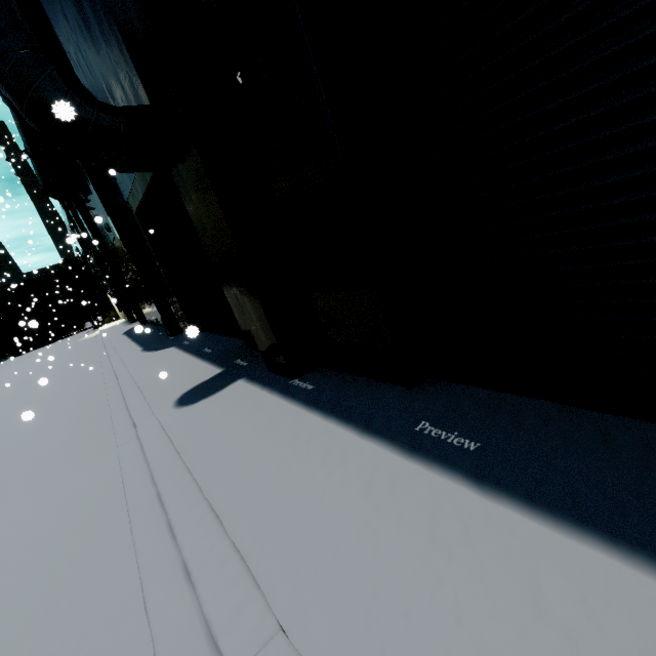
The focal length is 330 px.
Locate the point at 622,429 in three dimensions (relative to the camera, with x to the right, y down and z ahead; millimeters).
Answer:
(2232, 772, 2484)

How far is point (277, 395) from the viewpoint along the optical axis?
5035mm

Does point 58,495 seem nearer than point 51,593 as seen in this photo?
No

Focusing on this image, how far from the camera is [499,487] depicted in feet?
7.80

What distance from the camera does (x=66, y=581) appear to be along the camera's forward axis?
10.9 feet

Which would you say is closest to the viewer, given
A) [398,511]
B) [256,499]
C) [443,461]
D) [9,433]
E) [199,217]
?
[398,511]

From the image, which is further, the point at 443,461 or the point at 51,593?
the point at 51,593

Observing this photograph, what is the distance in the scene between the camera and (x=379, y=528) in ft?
7.87

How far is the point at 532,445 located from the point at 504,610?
126 cm

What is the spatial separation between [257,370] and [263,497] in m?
3.46

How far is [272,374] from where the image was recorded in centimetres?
591

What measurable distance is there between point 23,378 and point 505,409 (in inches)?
995

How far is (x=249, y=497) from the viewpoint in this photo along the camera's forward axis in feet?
10.3

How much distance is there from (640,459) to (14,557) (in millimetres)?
6432

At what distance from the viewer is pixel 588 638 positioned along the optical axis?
152 centimetres

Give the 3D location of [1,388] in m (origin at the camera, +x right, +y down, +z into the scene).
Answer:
(-18.06, 3.37, 18.14)

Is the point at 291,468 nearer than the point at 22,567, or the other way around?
the point at 291,468

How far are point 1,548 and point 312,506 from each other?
4521 mm

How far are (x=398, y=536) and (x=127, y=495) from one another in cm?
368

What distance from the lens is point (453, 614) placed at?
1.79 m

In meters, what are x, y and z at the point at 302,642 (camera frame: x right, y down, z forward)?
(-0.15, 1.82, 1.90)

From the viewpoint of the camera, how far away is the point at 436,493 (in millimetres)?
2514

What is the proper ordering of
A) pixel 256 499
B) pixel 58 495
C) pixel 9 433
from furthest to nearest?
pixel 9 433, pixel 58 495, pixel 256 499
